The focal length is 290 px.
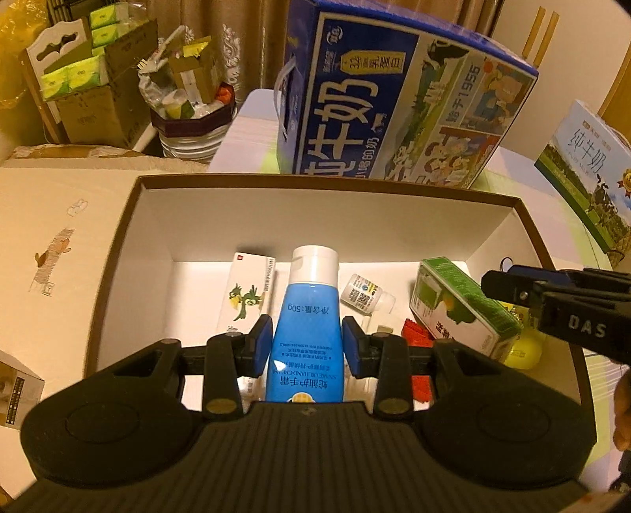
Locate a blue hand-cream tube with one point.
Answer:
(306, 324)

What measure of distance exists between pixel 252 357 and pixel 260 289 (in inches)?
5.77

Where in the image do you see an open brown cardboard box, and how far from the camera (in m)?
[327, 182], 0.208 m

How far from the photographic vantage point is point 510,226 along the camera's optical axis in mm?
245

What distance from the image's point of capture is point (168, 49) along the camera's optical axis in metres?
0.708

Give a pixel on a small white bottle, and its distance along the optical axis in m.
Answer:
(363, 294), 0.258 m

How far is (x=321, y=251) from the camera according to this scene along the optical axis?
15.8cm

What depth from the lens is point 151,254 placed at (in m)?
0.213

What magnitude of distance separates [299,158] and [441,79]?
165mm

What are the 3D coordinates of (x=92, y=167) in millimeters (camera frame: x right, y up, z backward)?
(-685, 261, -722)

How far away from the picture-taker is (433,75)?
0.221m

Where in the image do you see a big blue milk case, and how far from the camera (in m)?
(394, 103), 0.246 m

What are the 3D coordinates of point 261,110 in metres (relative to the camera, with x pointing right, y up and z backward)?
(-0.078, 0.233, -0.449)

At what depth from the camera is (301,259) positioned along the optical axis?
158 mm

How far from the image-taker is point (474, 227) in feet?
0.864

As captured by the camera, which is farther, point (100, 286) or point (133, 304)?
point (133, 304)

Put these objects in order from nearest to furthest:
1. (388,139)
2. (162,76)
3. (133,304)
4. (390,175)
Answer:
(133,304) → (388,139) → (390,175) → (162,76)

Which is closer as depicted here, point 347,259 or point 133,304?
point 133,304

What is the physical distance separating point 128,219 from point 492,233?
0.337m

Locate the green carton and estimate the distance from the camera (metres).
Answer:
(461,308), 0.202 metres

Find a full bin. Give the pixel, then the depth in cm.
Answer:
[193,118], 80.0 cm

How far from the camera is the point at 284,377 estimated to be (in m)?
0.123

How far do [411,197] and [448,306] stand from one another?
9.4cm
